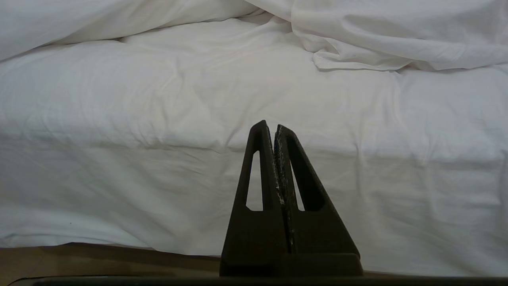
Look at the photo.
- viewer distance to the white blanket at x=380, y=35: 31.8 cm
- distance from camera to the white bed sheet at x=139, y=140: 31.4 cm
